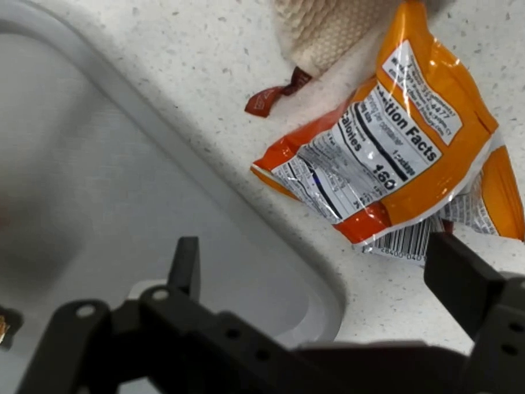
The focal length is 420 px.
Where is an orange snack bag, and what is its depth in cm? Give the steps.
Pixel: (380, 161)
Edge pixels: (323, 216), (463, 65)
Size in the image = sqrt((463 - 323)^2 + (216 - 65)^2) = 206 px
Real size: about 8.8 cm
Depth = focal length * real size / size in the image = 420 * 8.8 / 206 = 17.9 cm
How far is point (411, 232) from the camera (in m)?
0.204
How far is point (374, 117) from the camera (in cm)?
16.5
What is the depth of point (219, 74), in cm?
21.4
